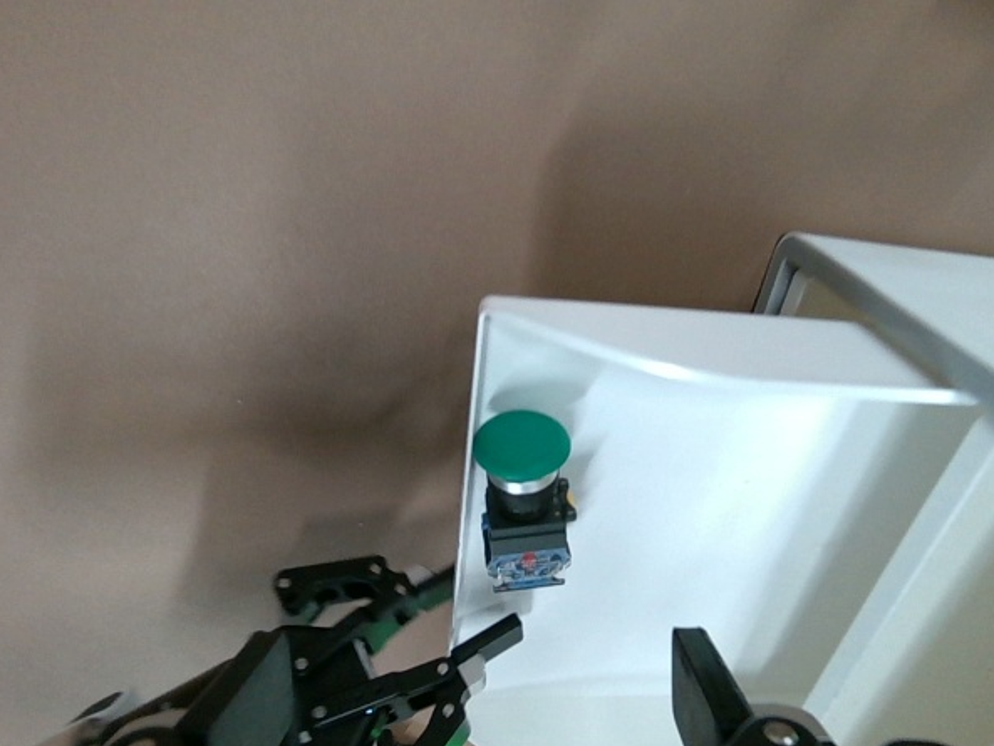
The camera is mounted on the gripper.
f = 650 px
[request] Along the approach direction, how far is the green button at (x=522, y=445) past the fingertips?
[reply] approximately 94 mm
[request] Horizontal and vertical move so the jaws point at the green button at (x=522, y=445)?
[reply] 11 mm right, then 33 mm up
